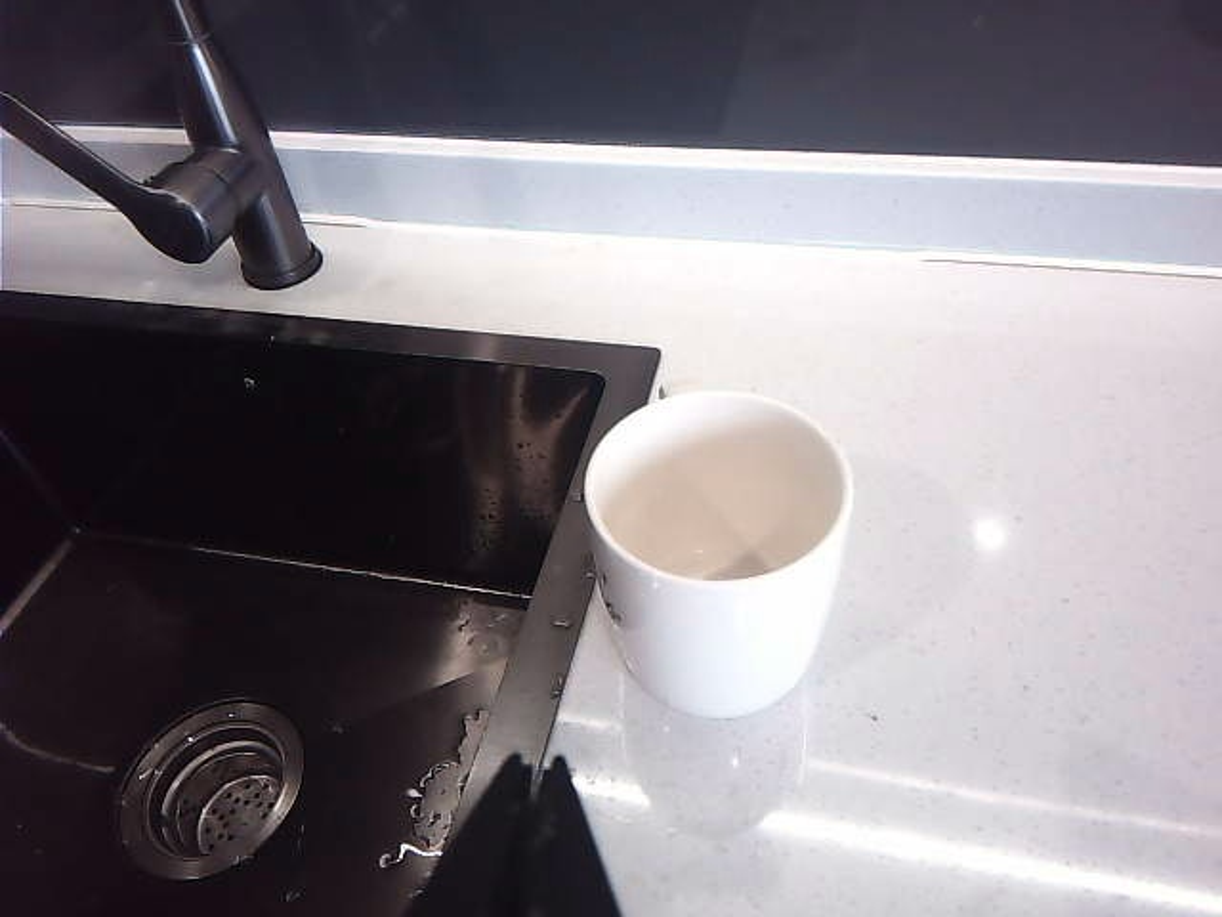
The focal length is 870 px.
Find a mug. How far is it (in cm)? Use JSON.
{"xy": [718, 495], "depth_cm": 33.6}
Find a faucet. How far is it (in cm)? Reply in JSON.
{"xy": [214, 195], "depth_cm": 46.0}
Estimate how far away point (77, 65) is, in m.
0.544
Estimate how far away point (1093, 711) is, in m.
0.313
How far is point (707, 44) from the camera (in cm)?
46.5
